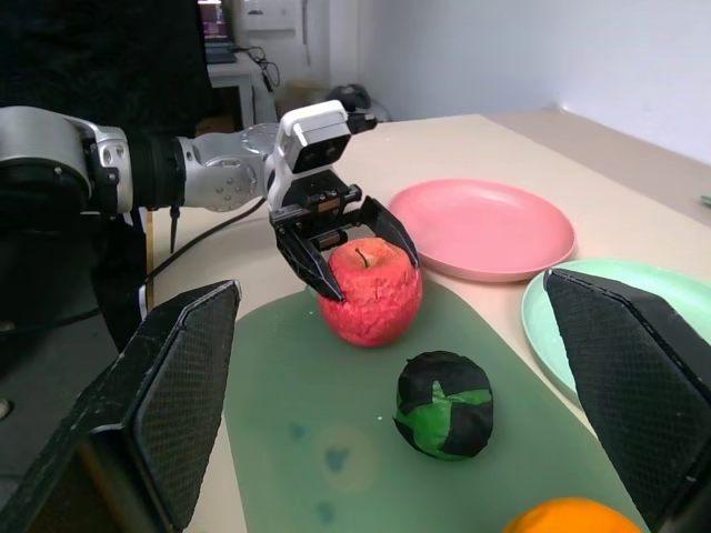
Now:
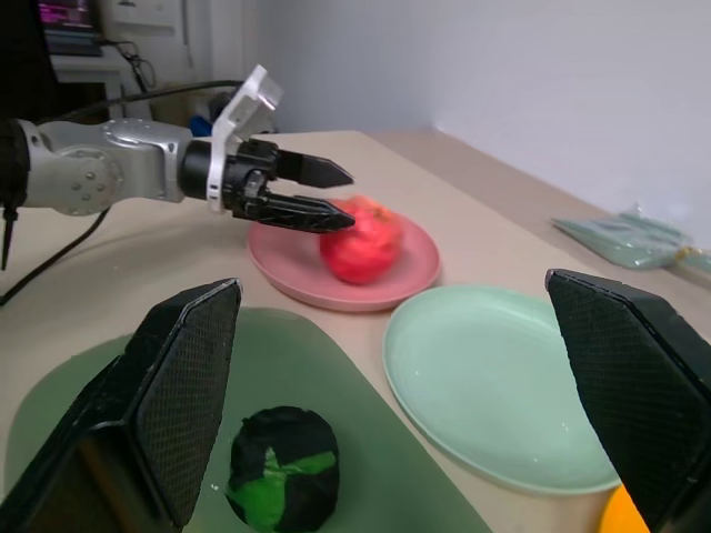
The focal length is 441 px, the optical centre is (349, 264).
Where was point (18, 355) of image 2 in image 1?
hidden
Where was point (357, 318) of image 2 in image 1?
[493, 288]
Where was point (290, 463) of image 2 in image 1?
[454, 394]
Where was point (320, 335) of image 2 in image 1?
[460, 302]
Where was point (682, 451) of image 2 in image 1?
on the gripper
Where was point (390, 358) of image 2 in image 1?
[529, 324]
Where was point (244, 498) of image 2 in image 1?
[414, 420]
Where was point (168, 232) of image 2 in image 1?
hidden
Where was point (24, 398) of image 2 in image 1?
hidden
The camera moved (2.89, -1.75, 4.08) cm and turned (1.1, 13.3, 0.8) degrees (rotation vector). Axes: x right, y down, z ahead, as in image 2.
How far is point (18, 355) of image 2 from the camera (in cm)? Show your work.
Same point in image 1: hidden, so can't triangulate
Depth ≈ 29.3 cm
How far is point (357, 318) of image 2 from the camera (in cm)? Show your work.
Same point in image 1: (493, 288)
Lens distortion: small
With the camera's turn undone = (493, 288) rotated by (-1.1, -13.3, -0.8) degrees = (386, 294)
Disparity in x = 386 - 357 = 29 px
Pixels from centre = 386 - 349 = 37 px
Depth = (focal length × move right - pixels from centre × move ahead) / disparity = (441 × 2.89 - 37 × 4.08) / 29 = (1274.49 - 150.96) / 29 = 1123.53 / 29 = 38.7 cm
